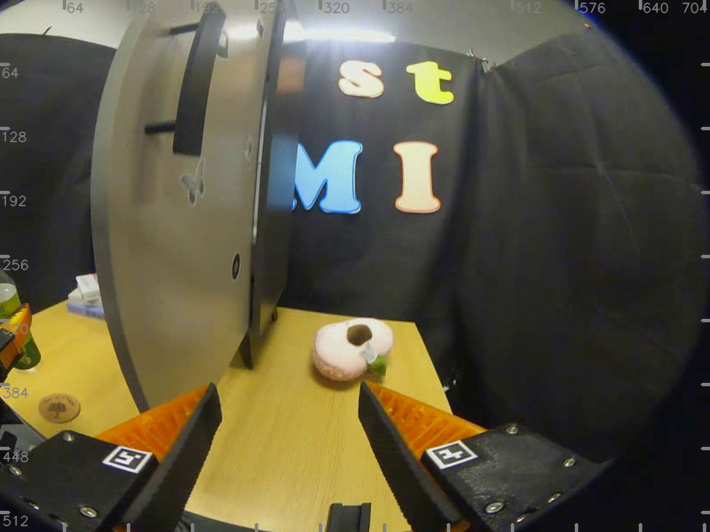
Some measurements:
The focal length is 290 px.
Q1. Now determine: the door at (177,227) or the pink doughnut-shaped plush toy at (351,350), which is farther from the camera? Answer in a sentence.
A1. The pink doughnut-shaped plush toy sits farther back.

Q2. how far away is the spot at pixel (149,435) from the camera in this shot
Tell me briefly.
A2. Roughly 7.1 cm from the viewpoint.

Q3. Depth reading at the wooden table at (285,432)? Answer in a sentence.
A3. The wooden table at (285,432) sits about 39.8 cm away.

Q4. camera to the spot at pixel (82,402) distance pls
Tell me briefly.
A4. 27.2 cm, roughly.

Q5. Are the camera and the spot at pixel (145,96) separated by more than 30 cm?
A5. no

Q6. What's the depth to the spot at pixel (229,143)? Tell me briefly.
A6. 27.9 cm or so.

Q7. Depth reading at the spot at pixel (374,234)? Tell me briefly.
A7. Estimated at 96.4 cm.

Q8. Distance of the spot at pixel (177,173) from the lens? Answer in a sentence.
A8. It's about 18.0 cm away.

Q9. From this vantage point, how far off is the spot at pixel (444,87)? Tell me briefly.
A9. Roughly 90.5 cm from the viewpoint.

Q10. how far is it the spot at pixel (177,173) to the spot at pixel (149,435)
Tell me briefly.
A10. 20.7 cm

